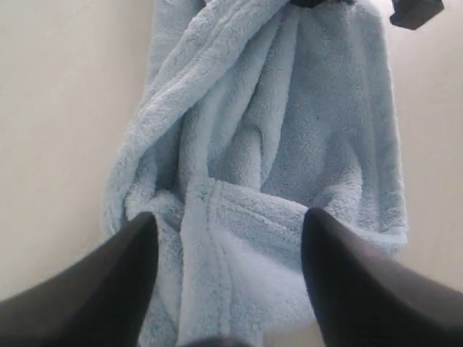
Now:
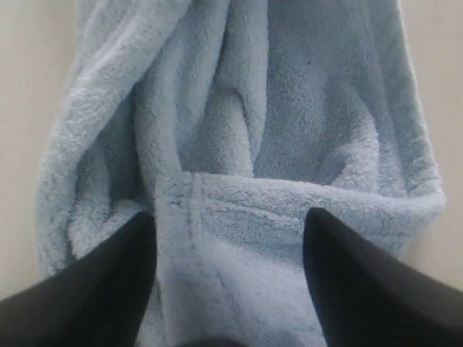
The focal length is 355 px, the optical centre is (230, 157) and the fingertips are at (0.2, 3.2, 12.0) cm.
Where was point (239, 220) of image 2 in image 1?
[243, 220]
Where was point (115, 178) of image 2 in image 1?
[160, 173]
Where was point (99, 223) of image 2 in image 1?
[147, 198]
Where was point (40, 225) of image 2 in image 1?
[110, 190]
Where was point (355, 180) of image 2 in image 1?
[336, 212]
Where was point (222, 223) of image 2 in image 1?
[230, 219]
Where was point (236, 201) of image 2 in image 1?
[243, 205]
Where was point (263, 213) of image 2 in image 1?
[261, 218]
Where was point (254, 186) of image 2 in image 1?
[258, 198]
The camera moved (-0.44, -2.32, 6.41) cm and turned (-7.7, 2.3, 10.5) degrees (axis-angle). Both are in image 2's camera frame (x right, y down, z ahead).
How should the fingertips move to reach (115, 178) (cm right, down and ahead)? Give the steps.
Same point in image 1: (160, 173)
Lens distortion: small
Corrected for the turn = (160, 173) rotated by (7.7, -2.3, -10.5) degrees = (145, 139)
Parallax in y = 139 - 178 = -39 px
Pixels from centre = 139 - 157 = -18 px
Depth = (focal length · move down - pixels from centre · move ahead) / parallax = (355 · (-2.32) - (-18) · 6.41) / (-39) = (-823.6 - (-115.38)) / (-39) = -708.22 / (-39) = 18.2 cm
Right of the camera = (x - centre x) · depth / focal length = (115 - 230) · 18.2 / 355 = -5.9 cm
Down from the camera = (y - centre y) · depth / focal length = (178 - 157) · 18.2 / 355 = 1.1 cm
Offset = (right, down, depth) - fingertips = (-5.9, 1.1, 18.2) - (0.2, 3.2, 12.0) = (-6.1, -2.1, 6.2) cm
Is that point where the fingertips would close? no
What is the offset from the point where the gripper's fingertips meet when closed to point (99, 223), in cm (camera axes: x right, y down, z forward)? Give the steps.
Same point in image 1: (147, 198)
Lens distortion: small
Corrected for the turn = (147, 198) rotated by (7.7, -2.3, -10.5) degrees = (137, 166)
Parallax in y = 166 - 223 = -57 px
Pixels from centre = 166 - 157 = 9 px
Depth = (focal length · move down - pixels from centre · move ahead) / parallax = (355 · (-2.32) - 9 · 6.41) / (-57) = (-823.6 - 57.69) / (-57) = -881.29 / (-57) = 15.5 cm
Right of the camera = (x - centre x) · depth / focal length = (99 - 230) · 15.5 / 355 = -5.7 cm
Down from the camera = (y - centre y) · depth / focal length = (223 - 157) · 15.5 / 355 = 2.9 cm
Offset = (right, down, depth) - fingertips = (-5.7, 2.9, 15.5) - (0.2, 3.2, 12.0) = (-5.9, -0.3, 3.5) cm
Is that point where the fingertips would close? no
